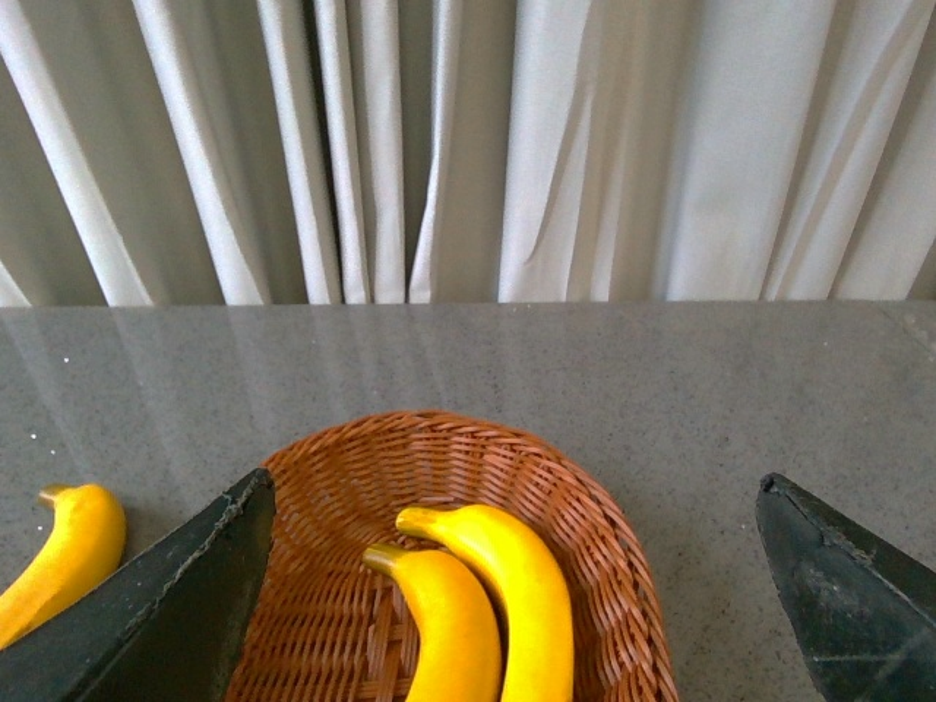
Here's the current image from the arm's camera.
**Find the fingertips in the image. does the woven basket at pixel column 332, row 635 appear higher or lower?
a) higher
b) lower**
b) lower

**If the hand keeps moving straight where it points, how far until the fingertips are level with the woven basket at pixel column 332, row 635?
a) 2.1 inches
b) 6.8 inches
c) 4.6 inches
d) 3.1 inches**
c) 4.6 inches

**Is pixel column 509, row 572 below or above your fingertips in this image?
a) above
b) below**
b) below

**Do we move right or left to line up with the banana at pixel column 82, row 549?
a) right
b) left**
b) left

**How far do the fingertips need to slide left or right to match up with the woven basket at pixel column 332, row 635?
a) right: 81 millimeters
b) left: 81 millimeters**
b) left: 81 millimeters

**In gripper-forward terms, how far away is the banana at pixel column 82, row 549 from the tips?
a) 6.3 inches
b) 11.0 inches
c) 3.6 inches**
a) 6.3 inches

